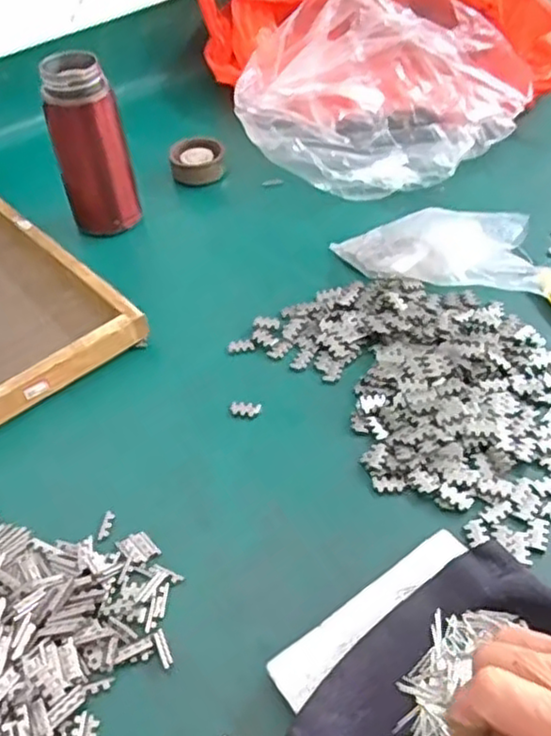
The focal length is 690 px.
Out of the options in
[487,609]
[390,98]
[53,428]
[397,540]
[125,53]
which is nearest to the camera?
[487,609]

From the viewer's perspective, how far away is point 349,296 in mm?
579

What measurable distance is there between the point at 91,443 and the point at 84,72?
0.318 metres

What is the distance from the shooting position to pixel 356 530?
43.5cm

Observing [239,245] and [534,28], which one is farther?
[534,28]

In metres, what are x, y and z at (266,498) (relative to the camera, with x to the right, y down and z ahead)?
(-0.006, 0.087, 0.456)

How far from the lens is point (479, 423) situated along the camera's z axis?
0.472 metres

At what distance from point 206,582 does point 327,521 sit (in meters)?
0.086

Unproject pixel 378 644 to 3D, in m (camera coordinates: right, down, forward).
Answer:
(0.056, 0.150, 0.366)

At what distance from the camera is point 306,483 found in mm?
461

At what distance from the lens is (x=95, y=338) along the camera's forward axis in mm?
533

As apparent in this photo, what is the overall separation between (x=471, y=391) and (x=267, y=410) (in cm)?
15.0

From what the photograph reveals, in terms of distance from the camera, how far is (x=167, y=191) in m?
0.742

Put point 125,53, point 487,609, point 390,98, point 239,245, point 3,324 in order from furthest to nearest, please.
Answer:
point 125,53 → point 390,98 → point 239,245 → point 3,324 → point 487,609

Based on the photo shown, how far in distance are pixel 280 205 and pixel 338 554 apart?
0.406 metres

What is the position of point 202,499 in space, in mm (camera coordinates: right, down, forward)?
(-49, 88, 457)

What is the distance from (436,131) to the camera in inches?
28.20

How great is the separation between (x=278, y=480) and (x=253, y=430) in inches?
1.89

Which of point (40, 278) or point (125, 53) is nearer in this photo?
point (40, 278)

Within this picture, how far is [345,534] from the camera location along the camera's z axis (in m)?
0.434

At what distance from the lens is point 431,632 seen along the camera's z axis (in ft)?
1.209

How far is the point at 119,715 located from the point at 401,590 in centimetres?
16.7

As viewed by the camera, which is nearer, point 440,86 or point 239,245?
point 239,245
